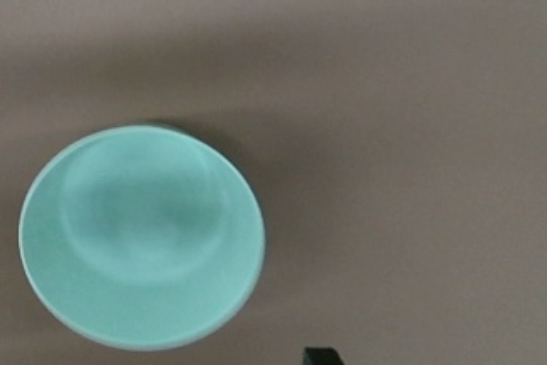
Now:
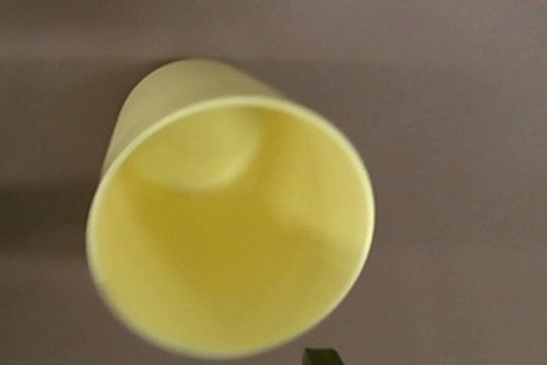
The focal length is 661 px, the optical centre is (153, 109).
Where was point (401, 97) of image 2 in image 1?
out of view
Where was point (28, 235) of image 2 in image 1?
out of view
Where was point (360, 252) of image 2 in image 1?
out of view
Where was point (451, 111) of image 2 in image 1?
out of view
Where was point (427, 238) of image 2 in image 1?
out of view
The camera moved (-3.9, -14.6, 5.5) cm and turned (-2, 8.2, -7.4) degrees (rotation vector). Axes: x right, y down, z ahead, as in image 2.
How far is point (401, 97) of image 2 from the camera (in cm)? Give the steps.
Same point in image 1: out of view, so can't triangulate
Depth by eye ≈ 25.5 cm
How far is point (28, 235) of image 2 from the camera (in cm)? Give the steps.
Same point in image 1: out of view, so can't triangulate
Depth by eye ≈ 25.9 cm
